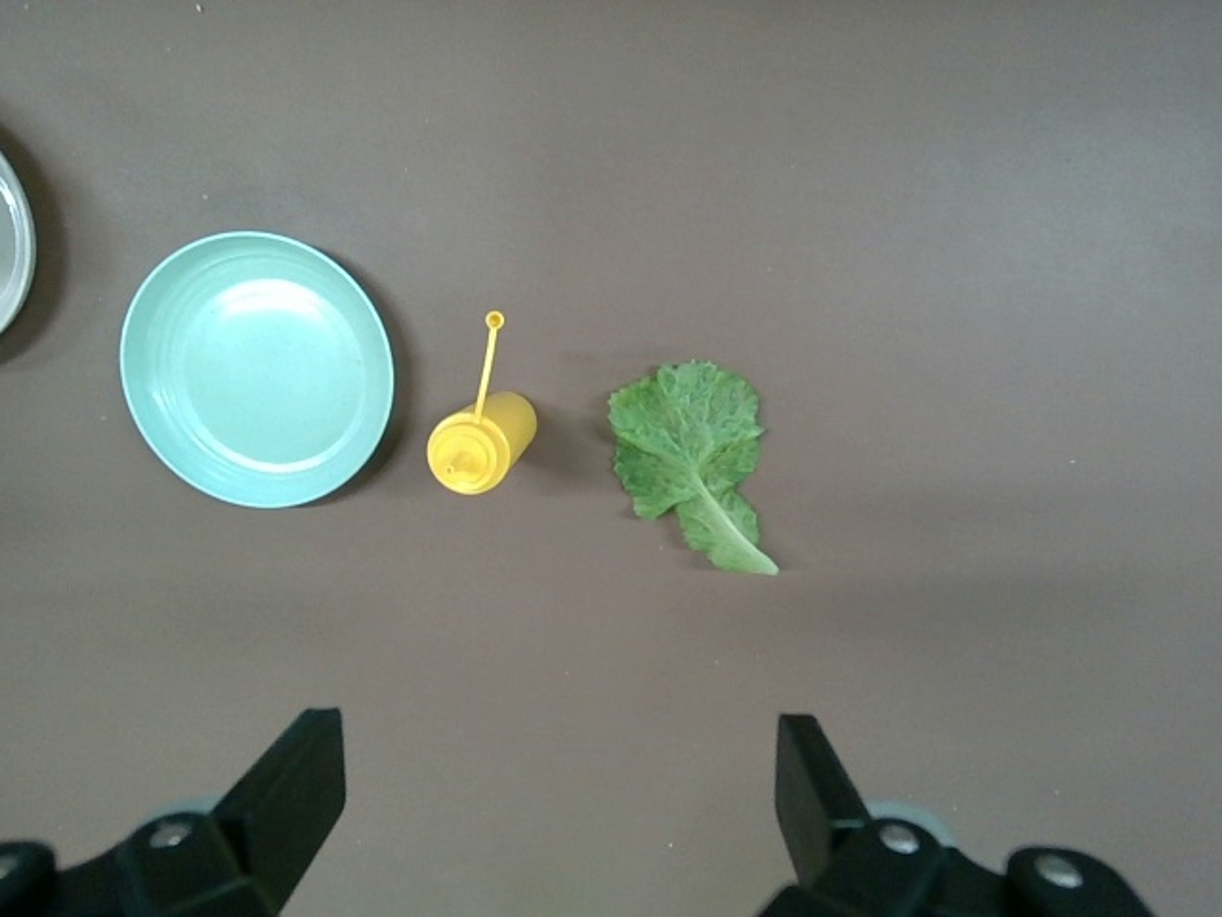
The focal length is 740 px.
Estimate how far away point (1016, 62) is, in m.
0.51
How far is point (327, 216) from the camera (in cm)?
53.5
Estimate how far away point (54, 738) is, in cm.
61.2
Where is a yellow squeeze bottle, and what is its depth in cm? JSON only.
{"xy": [478, 444], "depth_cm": 40.9}
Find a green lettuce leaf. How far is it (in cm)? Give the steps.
Location: (684, 425)
Edges: (680, 365), (698, 549)
Size in the image = √((698 - 680)² + (549 - 365)²) = 185 px
Real size ≈ 13.8 cm
Depth = focal length × real size / size in the image = 740 × 13.8 / 185 = 55.2 cm
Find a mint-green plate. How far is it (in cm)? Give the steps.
Location: (256, 371)
Edges: (156, 269), (356, 469)
Size in the image = √((356 - 156)² + (469 - 269)²) = 283 px
Real size ≈ 19.7 cm
Depth = focal length × real size / size in the image = 740 × 19.7 / 283 = 51.5 cm
